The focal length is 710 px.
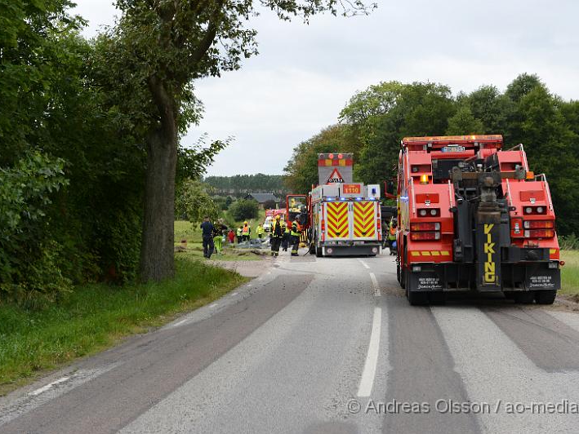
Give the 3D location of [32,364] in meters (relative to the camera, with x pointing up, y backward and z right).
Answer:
(-1.69, -8.19, -2.95)

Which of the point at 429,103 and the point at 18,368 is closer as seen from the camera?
the point at 18,368

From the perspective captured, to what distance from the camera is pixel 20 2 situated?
10.2 metres

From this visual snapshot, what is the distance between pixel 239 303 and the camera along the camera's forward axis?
14.2 metres

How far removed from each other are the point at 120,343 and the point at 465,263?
19.9 feet

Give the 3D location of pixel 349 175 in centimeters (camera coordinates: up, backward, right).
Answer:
(198, -3418, 286)

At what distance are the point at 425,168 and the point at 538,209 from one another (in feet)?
9.64

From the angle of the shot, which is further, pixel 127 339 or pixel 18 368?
pixel 127 339

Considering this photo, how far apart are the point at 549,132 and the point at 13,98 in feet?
172

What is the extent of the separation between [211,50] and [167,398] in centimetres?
1091

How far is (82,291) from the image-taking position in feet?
47.4

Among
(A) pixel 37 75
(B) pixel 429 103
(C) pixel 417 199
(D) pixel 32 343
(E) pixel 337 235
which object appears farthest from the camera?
(B) pixel 429 103

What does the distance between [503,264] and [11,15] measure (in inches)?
349

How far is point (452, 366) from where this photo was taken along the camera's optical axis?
7768 mm

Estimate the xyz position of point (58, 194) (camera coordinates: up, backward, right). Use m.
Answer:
(0.44, -14.08, -4.57)

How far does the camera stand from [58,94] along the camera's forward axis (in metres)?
13.8

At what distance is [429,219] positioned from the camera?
1276 centimetres

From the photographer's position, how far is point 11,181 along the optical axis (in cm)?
953

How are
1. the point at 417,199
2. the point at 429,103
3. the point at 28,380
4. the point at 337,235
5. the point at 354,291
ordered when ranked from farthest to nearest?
the point at 429,103, the point at 337,235, the point at 354,291, the point at 417,199, the point at 28,380

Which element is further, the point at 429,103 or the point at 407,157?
the point at 429,103

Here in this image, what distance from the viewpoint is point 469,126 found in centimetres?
5627

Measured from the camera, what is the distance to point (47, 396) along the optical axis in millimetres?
6886

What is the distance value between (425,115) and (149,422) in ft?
193
